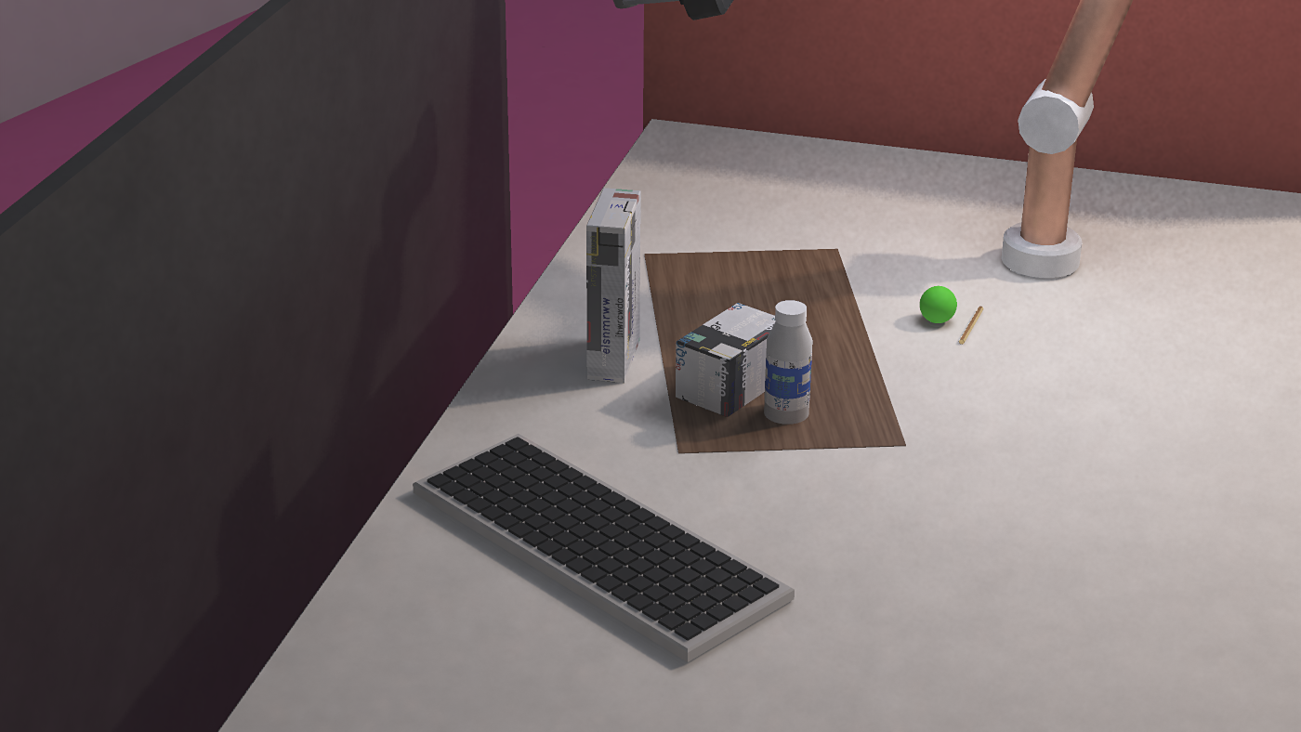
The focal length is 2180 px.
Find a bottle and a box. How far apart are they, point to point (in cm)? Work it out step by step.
Bottle: at (788, 365), depth ≈ 210.2 cm
Box: at (613, 284), depth ≈ 215.1 cm
Gap across the image ≈ 18.7 cm
Depth gap = 215.1 − 210.2 = 4.9 cm
Total distance = √(gap across the image² + depth gap²) = √(18.7² + 4.9²) = 19.3 cm
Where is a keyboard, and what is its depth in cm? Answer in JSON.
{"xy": [605, 546], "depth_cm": 191.6}
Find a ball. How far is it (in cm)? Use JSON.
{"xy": [938, 304], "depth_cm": 229.8}
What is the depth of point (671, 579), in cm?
187.3
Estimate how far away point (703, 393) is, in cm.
215.0
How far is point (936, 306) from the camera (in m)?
2.30
